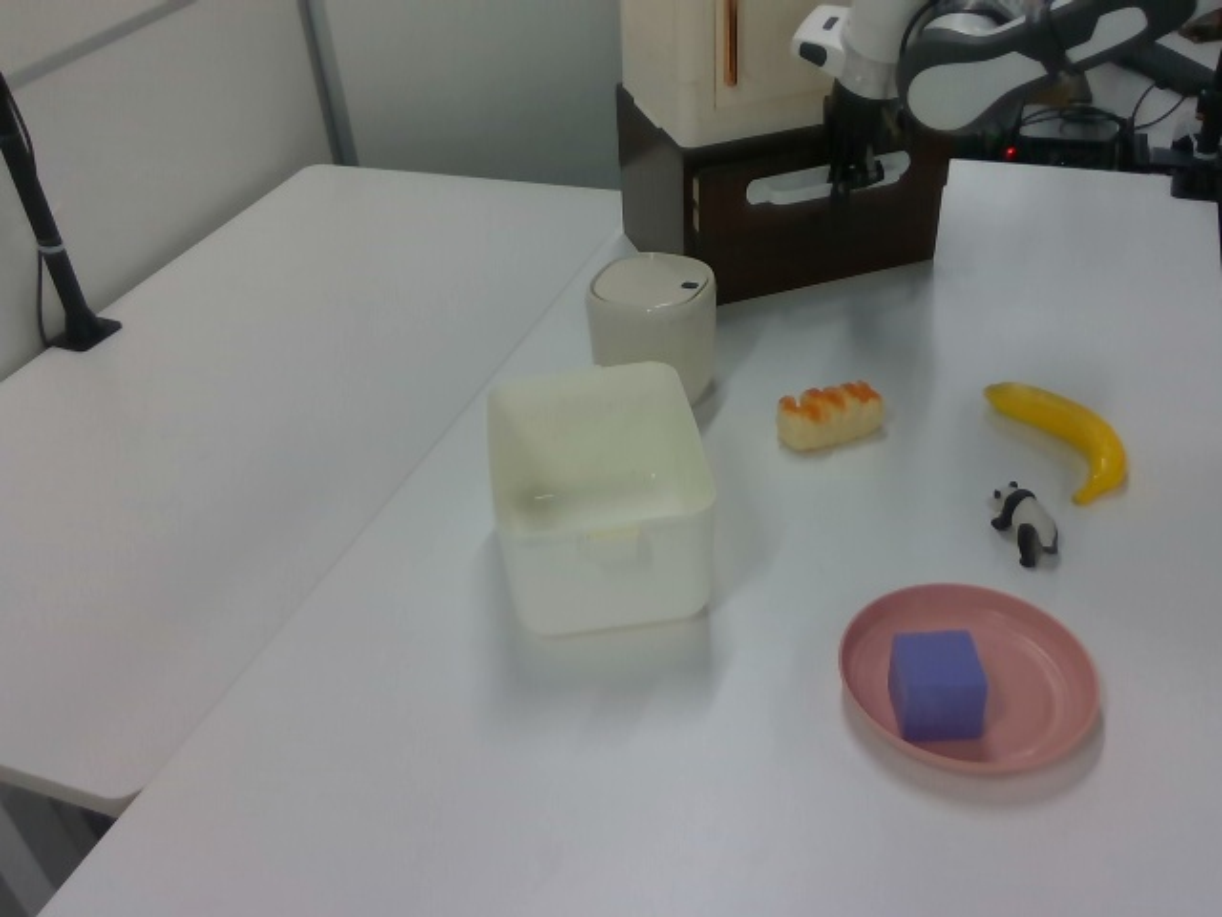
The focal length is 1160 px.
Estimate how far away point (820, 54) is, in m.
1.19
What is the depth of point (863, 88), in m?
1.18
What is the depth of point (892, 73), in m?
1.16
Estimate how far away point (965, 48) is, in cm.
101.2
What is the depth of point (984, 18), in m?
1.03
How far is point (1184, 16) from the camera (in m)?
0.93
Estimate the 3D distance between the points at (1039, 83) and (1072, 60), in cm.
3.3
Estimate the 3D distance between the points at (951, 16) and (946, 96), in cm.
7.6
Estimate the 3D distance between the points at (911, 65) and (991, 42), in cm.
7.4
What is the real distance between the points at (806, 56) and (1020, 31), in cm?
26.8
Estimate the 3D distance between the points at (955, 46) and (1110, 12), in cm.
12.8
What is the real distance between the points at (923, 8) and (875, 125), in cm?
15.3
